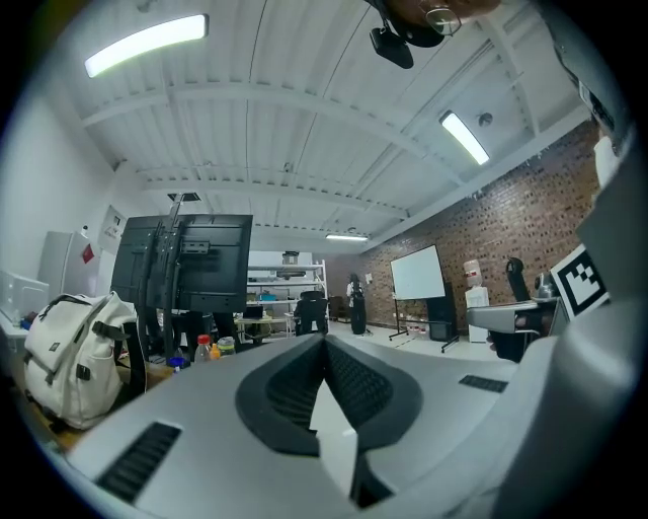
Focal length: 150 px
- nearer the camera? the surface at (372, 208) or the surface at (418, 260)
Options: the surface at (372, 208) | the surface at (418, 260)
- the surface at (418, 260)
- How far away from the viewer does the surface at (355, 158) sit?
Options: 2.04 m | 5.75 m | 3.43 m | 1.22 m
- 2.04 m
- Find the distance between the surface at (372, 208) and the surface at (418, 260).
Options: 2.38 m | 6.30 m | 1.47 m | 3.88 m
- 1.47 m
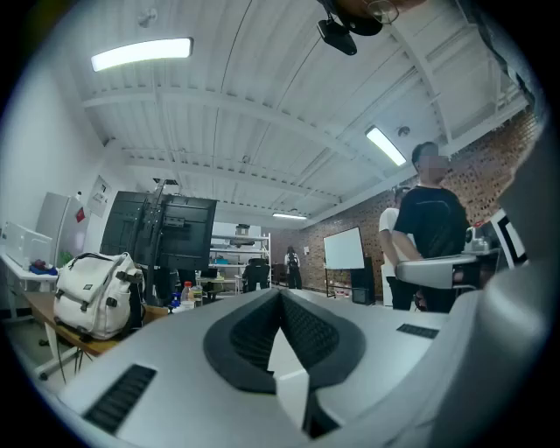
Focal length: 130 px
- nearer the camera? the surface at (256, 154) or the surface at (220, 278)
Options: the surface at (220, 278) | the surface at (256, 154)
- the surface at (256, 154)
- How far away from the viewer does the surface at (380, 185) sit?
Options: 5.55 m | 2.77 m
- 2.77 m
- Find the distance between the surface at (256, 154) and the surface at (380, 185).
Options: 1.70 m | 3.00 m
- 3.00 m
